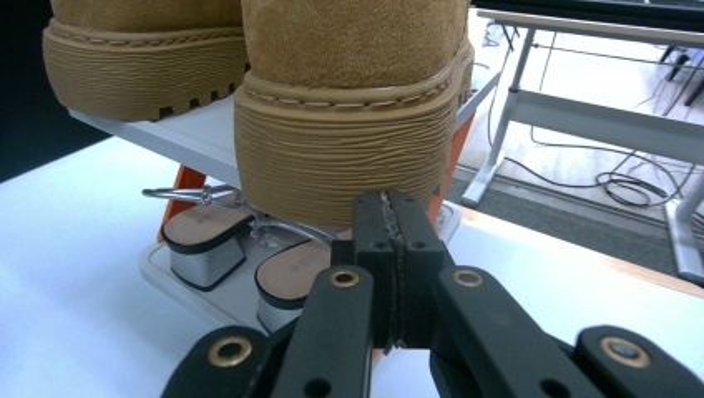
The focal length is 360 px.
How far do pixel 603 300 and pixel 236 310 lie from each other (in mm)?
325

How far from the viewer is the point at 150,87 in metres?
0.199

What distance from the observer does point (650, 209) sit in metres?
1.517

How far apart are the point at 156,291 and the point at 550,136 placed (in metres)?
2.198

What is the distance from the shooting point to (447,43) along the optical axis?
0.133 meters

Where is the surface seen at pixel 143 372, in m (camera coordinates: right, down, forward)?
(-0.152, 0.127, 0.262)

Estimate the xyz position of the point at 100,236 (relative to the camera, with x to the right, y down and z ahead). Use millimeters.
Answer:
(-261, 40, 373)

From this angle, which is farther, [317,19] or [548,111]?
[548,111]

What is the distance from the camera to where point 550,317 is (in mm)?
309

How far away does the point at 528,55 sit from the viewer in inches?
57.49

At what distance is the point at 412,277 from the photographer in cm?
7.7

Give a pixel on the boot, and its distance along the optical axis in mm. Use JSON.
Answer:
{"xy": [352, 106], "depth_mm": 121}

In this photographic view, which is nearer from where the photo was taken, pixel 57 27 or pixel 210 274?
pixel 57 27

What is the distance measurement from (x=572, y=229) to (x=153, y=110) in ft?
5.144

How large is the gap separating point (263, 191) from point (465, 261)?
269mm

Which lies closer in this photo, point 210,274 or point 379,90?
point 379,90

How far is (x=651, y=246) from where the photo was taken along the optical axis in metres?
1.340

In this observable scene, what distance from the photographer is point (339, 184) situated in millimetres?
123
